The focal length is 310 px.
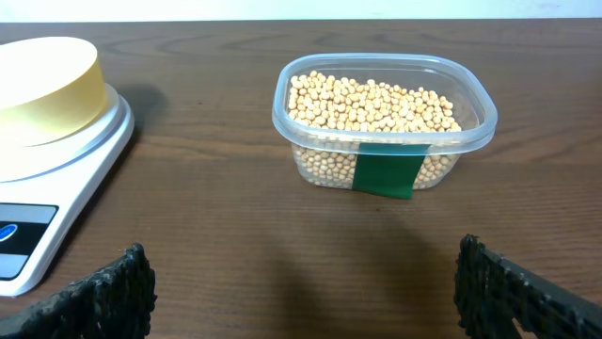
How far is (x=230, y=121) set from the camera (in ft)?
1.076

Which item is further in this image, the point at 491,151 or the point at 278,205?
the point at 491,151

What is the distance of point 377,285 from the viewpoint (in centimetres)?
19.9

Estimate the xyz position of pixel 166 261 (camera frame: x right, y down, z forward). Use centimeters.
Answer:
(-9.3, 6.7, 21.6)

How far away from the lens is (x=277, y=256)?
0.216 meters

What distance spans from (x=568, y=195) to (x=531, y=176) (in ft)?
0.091

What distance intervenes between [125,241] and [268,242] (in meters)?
0.109

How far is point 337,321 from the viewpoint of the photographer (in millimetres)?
184

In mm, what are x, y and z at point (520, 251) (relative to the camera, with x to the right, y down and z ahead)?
(155, 59, 211)

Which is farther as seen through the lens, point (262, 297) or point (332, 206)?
point (332, 206)

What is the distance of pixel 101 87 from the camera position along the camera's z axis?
0.272 meters

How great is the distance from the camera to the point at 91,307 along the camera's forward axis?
0.071 m

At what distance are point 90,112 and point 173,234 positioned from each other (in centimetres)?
13.3

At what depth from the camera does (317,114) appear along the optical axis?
23.1cm

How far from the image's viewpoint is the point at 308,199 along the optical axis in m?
0.251

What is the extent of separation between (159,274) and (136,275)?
0.449 feet
